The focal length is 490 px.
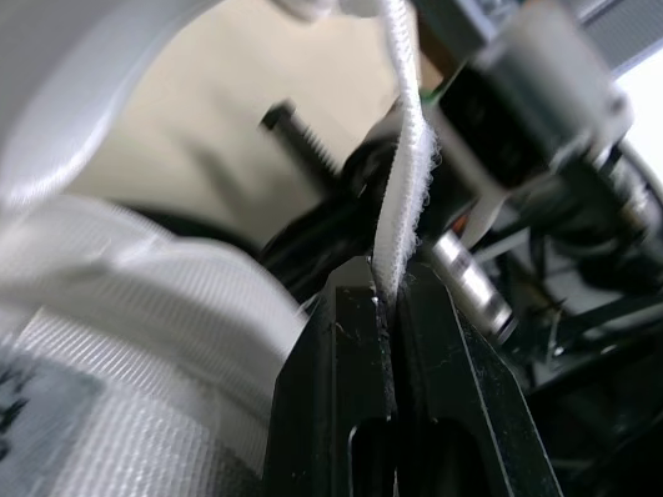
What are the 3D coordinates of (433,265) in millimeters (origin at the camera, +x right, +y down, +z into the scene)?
(36, 6, 174)

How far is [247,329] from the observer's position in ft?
0.304

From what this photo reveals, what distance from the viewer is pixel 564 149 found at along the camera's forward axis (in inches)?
5.70

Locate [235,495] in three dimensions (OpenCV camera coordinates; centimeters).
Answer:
(-1.3, 3.4, 6.8)

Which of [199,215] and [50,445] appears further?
[199,215]

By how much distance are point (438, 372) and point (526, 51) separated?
0.364 feet

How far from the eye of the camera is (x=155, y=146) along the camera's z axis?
19.9 centimetres

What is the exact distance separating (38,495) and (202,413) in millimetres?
23

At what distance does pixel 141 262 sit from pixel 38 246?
18mm

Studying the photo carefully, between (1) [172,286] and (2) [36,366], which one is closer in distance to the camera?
(2) [36,366]

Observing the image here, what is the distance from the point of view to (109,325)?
0.264 ft

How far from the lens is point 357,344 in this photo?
66mm

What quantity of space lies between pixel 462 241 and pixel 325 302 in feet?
0.400

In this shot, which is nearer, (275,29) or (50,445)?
(50,445)

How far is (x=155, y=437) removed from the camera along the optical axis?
6.6 cm

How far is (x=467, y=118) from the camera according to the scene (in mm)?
155

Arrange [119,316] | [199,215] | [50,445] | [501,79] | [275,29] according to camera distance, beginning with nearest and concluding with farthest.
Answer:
[50,445]
[119,316]
[501,79]
[199,215]
[275,29]

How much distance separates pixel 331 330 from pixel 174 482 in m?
0.028

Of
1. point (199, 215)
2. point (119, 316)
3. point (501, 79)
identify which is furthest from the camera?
point (199, 215)

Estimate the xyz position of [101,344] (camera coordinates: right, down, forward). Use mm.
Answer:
(-35, 15, 76)

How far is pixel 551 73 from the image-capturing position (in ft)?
0.449

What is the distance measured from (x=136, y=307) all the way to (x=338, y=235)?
101 millimetres

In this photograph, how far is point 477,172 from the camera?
16.5cm
